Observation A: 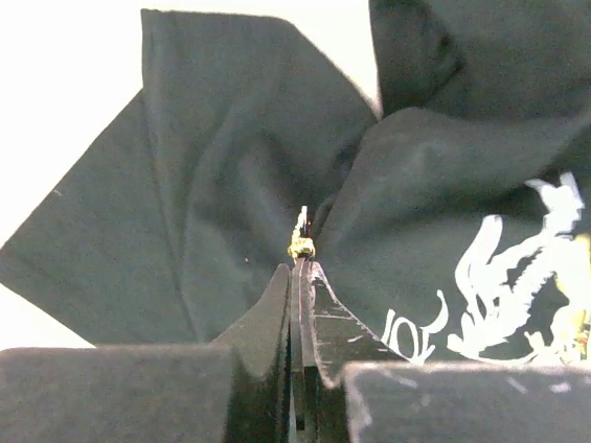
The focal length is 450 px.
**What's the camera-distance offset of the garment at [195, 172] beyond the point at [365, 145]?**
The garment at [195, 172] is farther by 3.8 cm.

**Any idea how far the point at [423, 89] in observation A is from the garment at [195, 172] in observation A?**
roughly 12.8 cm

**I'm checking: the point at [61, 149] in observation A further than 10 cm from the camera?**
Yes

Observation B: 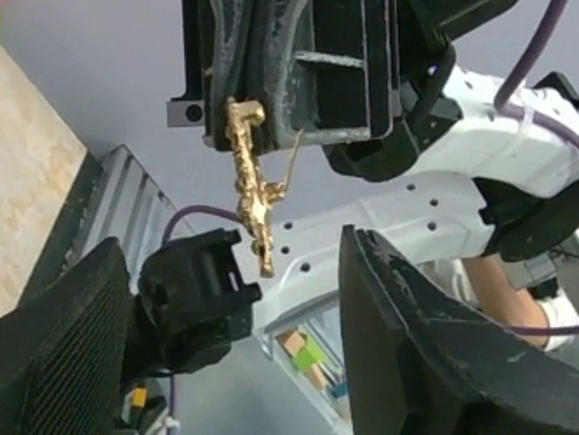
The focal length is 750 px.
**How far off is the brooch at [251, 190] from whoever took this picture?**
Estimated at 16.9 cm.

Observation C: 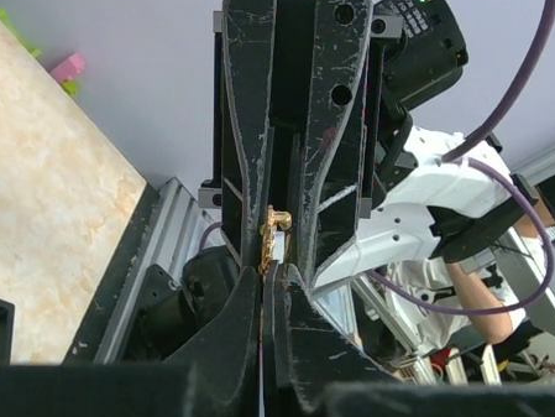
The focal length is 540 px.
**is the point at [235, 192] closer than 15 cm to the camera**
No

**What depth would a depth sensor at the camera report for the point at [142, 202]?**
I'd say 73.9 cm.

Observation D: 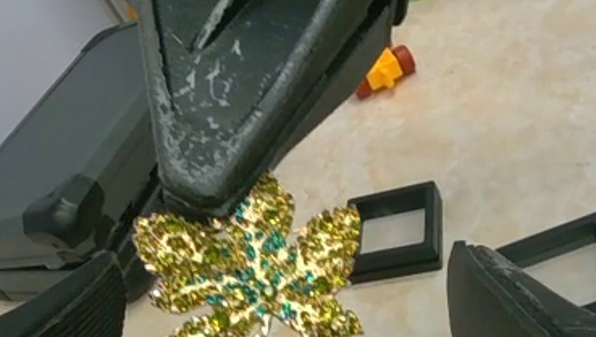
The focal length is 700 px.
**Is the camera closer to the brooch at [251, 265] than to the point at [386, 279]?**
Yes

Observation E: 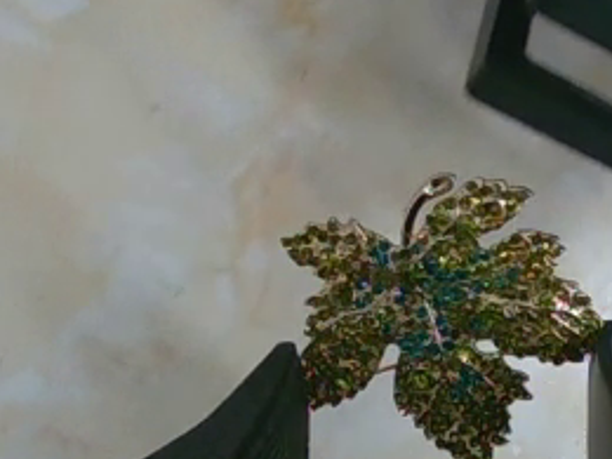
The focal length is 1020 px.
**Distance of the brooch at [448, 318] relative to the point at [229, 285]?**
Looks like 10.0 cm.

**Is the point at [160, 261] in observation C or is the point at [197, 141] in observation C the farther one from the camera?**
It would be the point at [197, 141] in observation C.

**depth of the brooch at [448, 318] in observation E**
The camera is 14.2 cm from the brooch at [448, 318] in observation E.

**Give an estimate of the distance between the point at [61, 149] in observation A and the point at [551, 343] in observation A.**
Roughly 28.0 cm in a straight line.

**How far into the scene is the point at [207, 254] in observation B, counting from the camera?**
Roughly 54.9 cm from the viewpoint.

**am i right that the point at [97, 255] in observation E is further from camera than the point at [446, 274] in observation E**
Yes

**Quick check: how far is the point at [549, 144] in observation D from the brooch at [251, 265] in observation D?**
Close to 43.3 cm.

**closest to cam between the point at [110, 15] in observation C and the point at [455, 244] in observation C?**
The point at [455, 244] in observation C is in front.

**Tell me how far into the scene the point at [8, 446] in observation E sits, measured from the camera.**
About 22.4 cm from the camera.

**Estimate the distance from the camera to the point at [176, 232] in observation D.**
Approximately 13.3 cm.

